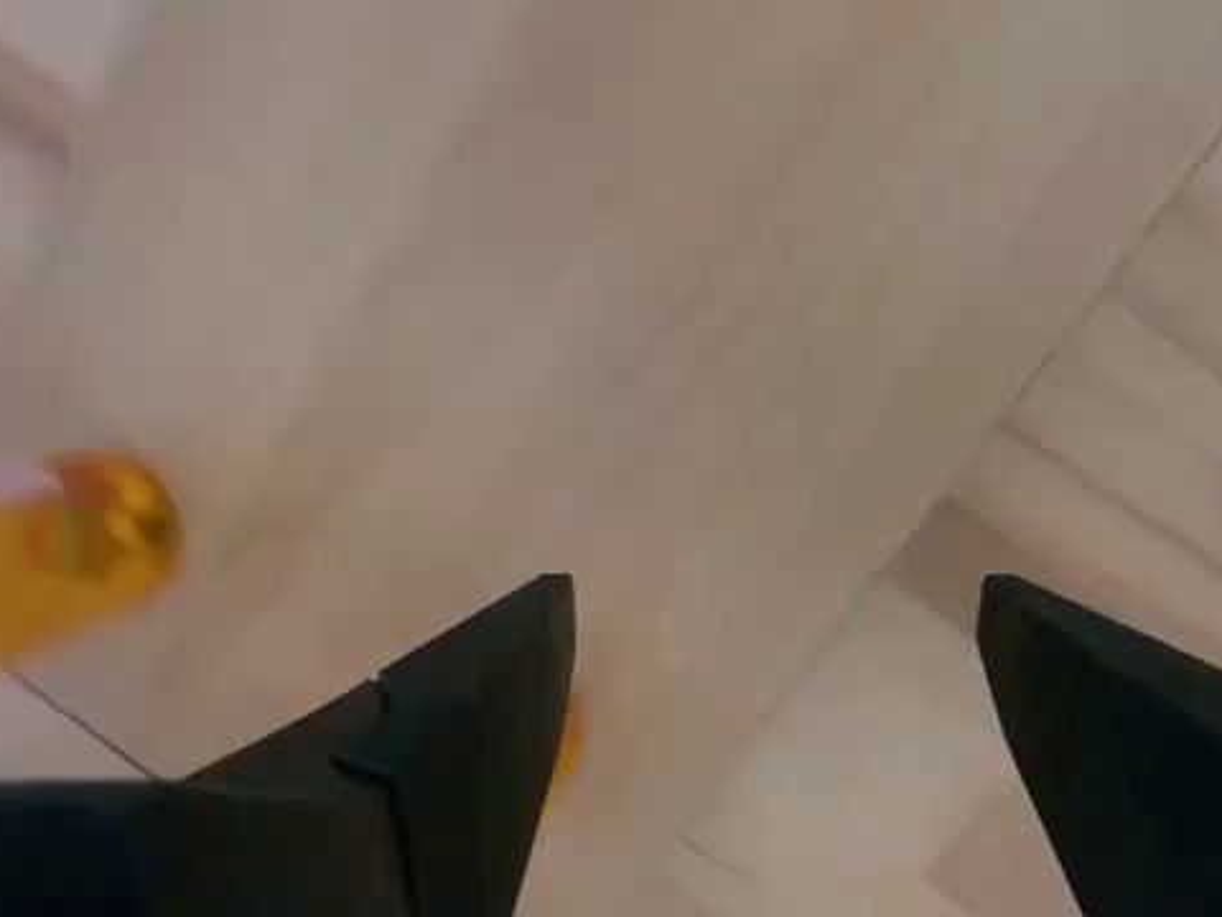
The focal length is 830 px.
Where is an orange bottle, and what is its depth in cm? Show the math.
Location: (39, 543)
Edge pixels: (26, 463), (44, 645)
Apparent span = sqrt((44 - 26)^2 + (645 - 463)^2) = 183 px
Physical span ≈ 3.8 cm
Distance = focal length * physical span / apparent span = 830 * 3.8 / 183 = 17.2 cm
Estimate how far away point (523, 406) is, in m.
0.18
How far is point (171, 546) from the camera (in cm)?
19.3
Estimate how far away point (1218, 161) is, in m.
0.19
